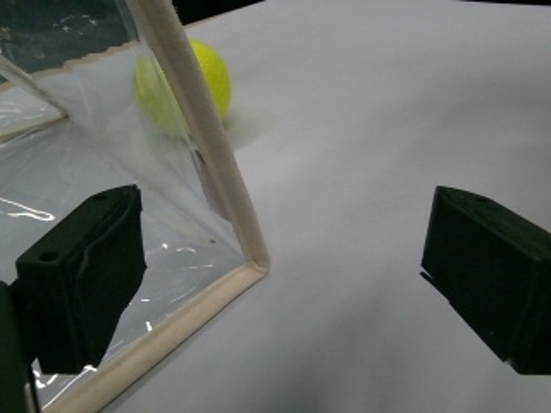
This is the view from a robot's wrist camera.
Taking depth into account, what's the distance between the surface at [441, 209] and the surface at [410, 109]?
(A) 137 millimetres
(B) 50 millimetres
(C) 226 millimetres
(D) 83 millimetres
C
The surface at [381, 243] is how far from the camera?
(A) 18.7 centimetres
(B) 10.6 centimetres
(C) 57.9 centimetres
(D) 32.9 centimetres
A
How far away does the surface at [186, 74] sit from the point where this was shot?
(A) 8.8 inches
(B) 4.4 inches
B
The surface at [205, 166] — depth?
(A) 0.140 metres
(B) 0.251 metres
A
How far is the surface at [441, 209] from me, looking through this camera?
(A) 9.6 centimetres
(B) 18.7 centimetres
A
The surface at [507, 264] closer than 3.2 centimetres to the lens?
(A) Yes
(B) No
B
